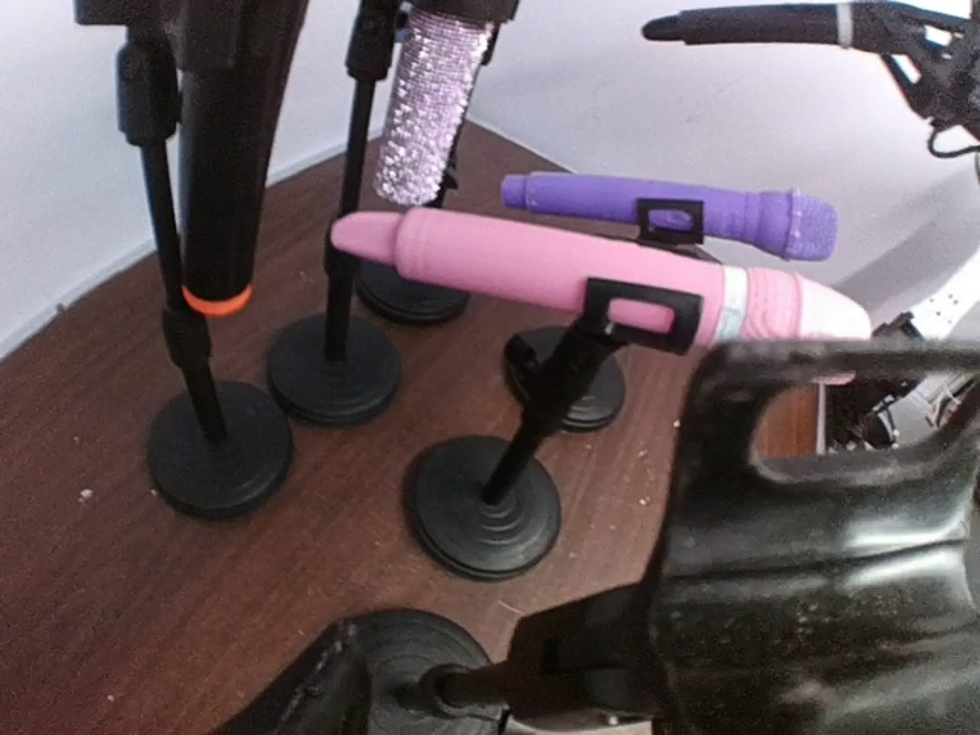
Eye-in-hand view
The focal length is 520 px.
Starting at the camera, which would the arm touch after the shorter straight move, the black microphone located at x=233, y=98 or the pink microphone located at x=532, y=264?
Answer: the black microphone
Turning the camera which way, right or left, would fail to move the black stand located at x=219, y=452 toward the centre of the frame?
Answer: right
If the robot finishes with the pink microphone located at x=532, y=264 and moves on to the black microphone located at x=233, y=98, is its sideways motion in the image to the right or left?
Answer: left
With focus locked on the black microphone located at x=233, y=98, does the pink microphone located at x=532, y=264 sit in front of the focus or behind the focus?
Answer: behind the focus
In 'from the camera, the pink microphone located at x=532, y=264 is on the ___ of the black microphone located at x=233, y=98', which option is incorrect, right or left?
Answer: left
